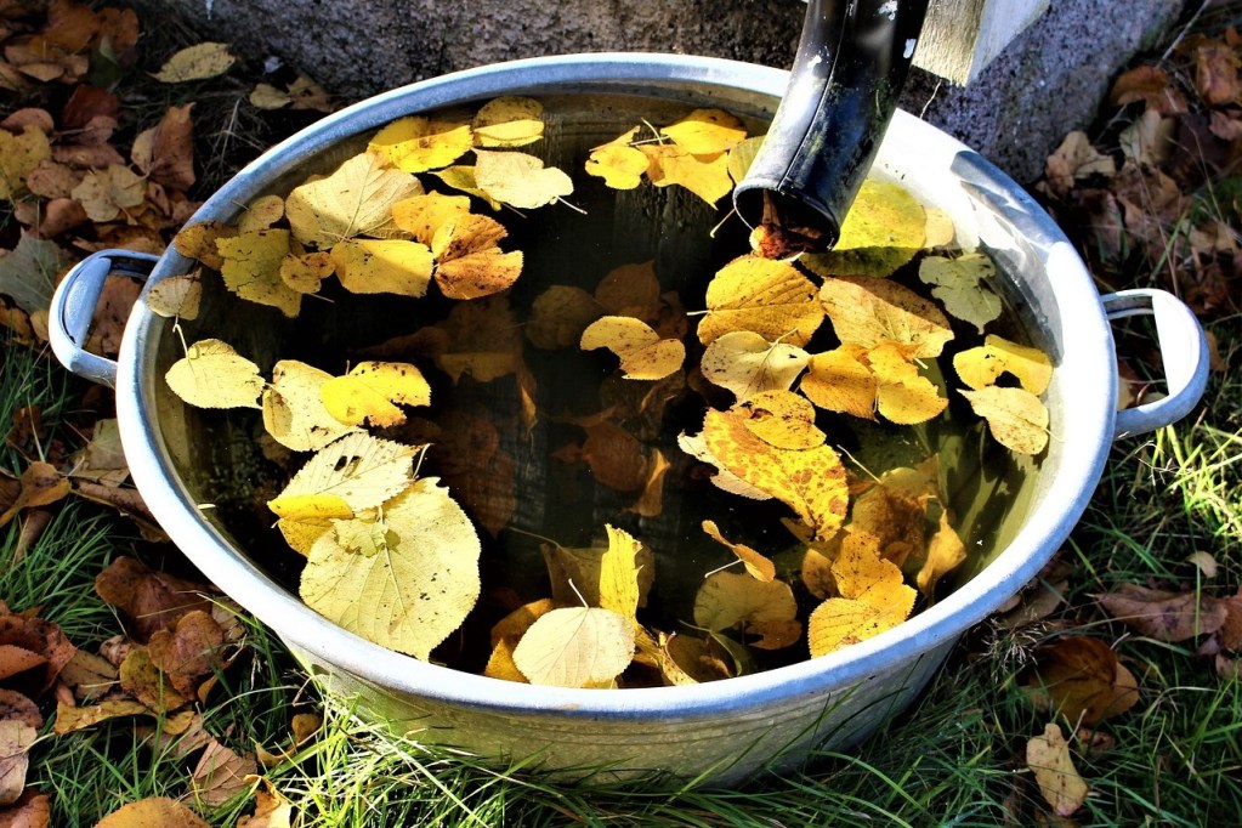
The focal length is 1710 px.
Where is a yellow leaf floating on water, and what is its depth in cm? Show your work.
Pixel: (398, 572)
Opposite edges: (312, 607), (476, 538)
Span in the image = sqrt((476 - 312)^2 + (607 - 538)^2) = 178 px
True span: about 10.1 cm
Distance = focal length * true span / span in the image = 1710 * 10.1 / 178 = 97.0 cm
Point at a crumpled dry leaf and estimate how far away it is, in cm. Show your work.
Pixel: (1166, 612)
Opposite edges: (1095, 599), (1225, 619)
Span in the image = sqrt((1225 - 1095)^2 + (619 - 599)^2) = 132 px
True span: about 8.9 cm
Distance = focal length * true span / span in the image = 1710 * 8.9 / 132 = 115.3 cm
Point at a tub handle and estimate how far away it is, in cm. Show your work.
Pixel: (1173, 353)
Opposite edges: (1158, 290), (1168, 425)
Span in the image = sqrt((1168 - 1158)^2 + (425 - 290)^2) = 135 px
True span: about 7.8 cm
Distance = focal length * true span / span in the image = 1710 * 7.8 / 135 = 98.8 cm
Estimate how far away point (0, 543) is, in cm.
116.1
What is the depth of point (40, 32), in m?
1.406
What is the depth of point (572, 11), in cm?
129.6
